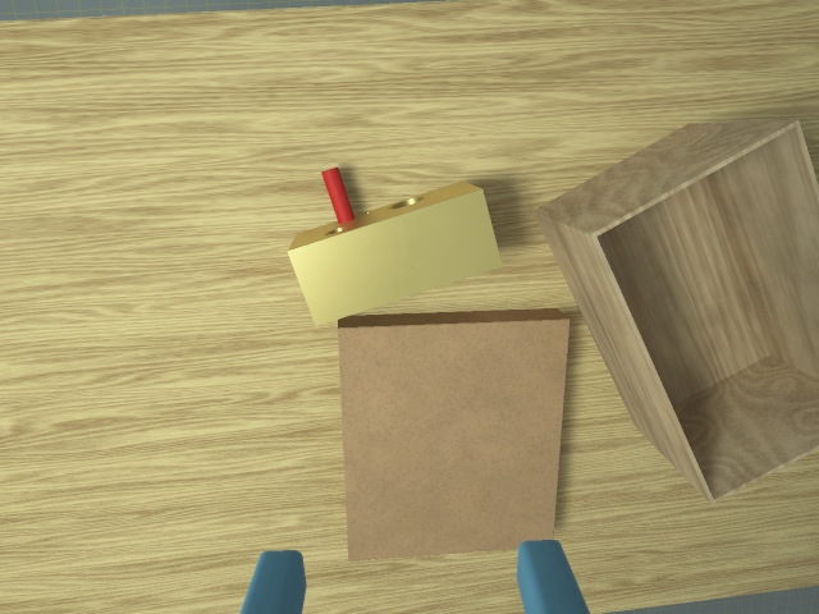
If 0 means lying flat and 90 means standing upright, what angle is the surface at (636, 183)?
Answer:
roughly 90 deg
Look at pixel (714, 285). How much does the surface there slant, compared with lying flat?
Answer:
roughly 0 deg
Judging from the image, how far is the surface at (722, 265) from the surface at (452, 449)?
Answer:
roughly 11 inches
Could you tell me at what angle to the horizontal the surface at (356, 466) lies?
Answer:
roughly 0 deg
